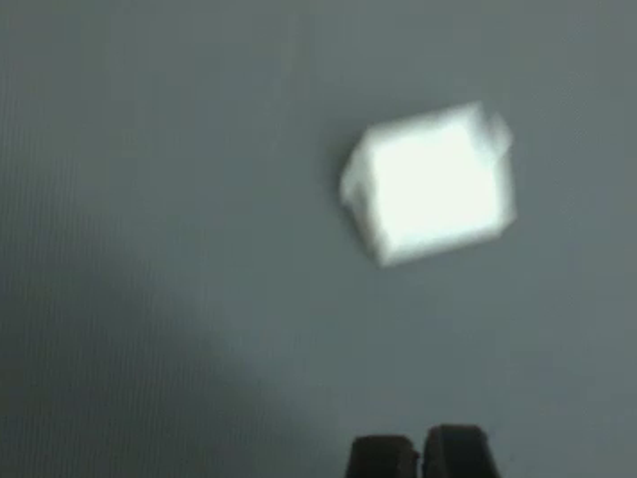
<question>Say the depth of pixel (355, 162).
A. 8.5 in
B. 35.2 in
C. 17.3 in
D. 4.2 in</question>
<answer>A. 8.5 in</answer>
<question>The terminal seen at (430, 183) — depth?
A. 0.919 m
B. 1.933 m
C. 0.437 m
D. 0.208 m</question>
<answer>D. 0.208 m</answer>
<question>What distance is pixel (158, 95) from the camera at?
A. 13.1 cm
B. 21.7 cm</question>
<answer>B. 21.7 cm</answer>
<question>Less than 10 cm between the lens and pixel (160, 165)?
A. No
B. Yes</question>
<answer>A. No</answer>
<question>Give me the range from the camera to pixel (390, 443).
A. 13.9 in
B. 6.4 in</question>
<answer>B. 6.4 in</answer>
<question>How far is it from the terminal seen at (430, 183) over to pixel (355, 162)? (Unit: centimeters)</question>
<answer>1.7 cm.</answer>
